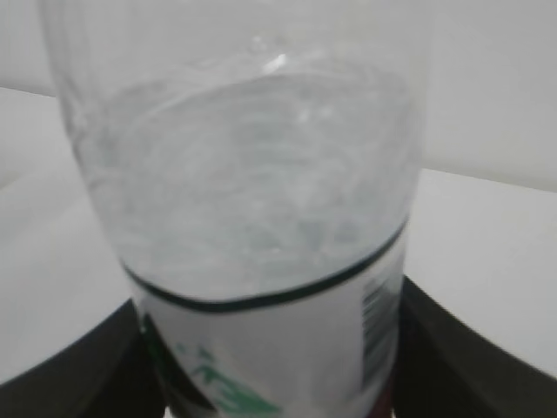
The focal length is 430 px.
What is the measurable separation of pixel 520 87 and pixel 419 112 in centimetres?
8.2

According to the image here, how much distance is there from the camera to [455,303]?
0.282 meters

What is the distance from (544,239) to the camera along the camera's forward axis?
0.328 metres

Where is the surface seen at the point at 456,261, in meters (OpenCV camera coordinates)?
(0.129, 0.050, 0.314)

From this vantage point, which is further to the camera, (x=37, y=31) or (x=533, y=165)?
(x=37, y=31)

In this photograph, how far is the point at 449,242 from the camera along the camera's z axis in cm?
33.1

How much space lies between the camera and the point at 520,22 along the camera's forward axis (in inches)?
12.81

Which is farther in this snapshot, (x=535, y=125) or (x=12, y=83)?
(x=12, y=83)

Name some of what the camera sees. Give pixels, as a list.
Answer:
- water [253,192]

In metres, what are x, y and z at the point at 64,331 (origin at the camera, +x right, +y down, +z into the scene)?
(-0.141, 0.091, 0.282)

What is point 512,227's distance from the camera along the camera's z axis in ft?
1.118

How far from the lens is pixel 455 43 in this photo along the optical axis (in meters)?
0.354

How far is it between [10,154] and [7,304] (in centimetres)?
24.8

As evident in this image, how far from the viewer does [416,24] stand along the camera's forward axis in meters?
0.357

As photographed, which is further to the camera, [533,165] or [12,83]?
[12,83]

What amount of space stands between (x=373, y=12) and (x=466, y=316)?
248 mm

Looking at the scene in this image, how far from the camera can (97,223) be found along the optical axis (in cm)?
37.7

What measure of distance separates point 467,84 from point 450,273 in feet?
0.549
